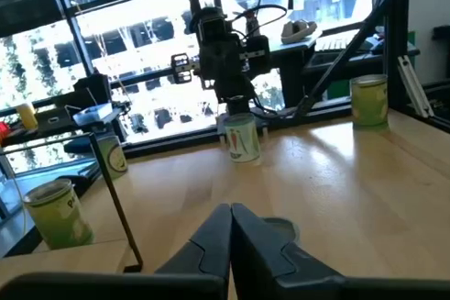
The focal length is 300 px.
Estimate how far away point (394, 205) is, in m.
0.367
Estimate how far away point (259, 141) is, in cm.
69.4
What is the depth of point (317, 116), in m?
0.739
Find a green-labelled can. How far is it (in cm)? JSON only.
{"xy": [241, 137], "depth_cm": 59.7}
